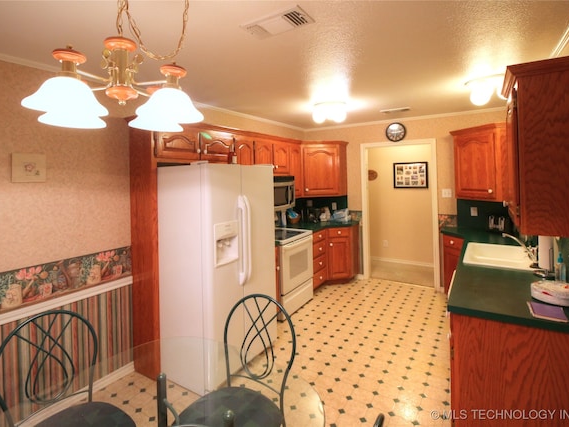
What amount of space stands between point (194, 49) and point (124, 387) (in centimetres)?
242

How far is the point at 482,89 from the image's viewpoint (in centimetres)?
260

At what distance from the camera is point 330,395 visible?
2.27m

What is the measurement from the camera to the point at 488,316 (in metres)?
1.60

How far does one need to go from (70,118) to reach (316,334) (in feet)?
9.27

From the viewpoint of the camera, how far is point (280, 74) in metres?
2.49

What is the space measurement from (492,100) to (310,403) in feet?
12.1

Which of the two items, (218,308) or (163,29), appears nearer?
(163,29)

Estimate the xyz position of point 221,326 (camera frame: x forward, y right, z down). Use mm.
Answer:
(2417, -480, 864)

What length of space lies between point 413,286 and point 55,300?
4127 millimetres

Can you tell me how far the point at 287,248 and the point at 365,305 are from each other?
1.25 metres

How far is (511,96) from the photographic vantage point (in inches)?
66.5

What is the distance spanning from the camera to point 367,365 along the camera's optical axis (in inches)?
103

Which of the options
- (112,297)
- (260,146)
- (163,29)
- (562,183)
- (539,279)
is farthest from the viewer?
(260,146)

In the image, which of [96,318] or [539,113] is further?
[96,318]

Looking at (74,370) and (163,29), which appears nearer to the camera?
(163,29)

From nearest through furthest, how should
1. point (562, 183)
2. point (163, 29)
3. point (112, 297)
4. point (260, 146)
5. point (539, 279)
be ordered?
point (562, 183) < point (163, 29) < point (539, 279) < point (112, 297) < point (260, 146)

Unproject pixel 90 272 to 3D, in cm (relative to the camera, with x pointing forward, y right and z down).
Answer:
(244, -148, 45)

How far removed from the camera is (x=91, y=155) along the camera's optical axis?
2417mm

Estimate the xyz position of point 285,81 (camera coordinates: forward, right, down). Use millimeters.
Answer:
(2659, 11, -1117)

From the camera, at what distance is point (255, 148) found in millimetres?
3606

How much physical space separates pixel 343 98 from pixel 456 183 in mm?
1843

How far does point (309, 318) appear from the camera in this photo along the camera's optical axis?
11.7ft
